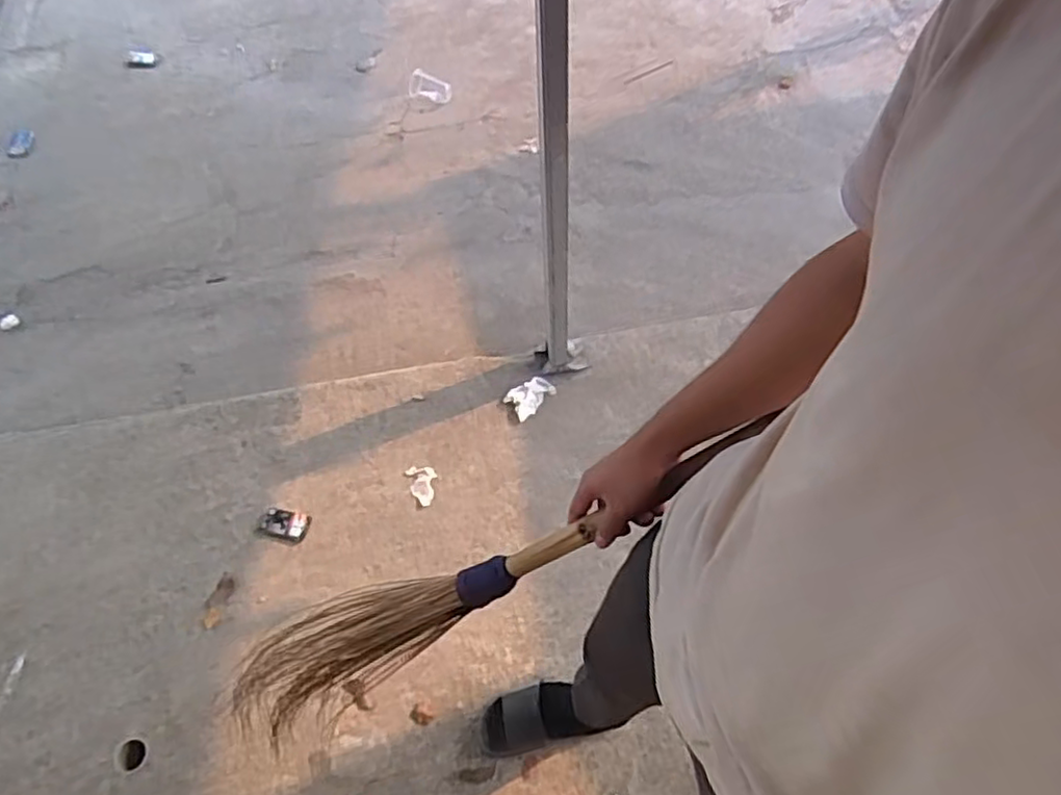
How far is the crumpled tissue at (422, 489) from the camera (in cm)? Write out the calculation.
Endpoints: (420, 467), (420, 508)
Physical span ≈ 9.1 cm
Span in the image = 508 - 467 = 41 px
Focal length ≈ 700 px
Depth = focal length × physical span / span in the image = 700 × 9.1 / 41 = 155.4 cm
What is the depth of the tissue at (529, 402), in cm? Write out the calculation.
Endpoints: (512, 412), (549, 382)
Physical span ≈ 11.2 cm
Span in the image = √((549 - 512)² + (412 - 382)²) = 48 px
Depth = focal length × physical span / span in the image = 700 × 11.2 / 48 = 163.3 cm
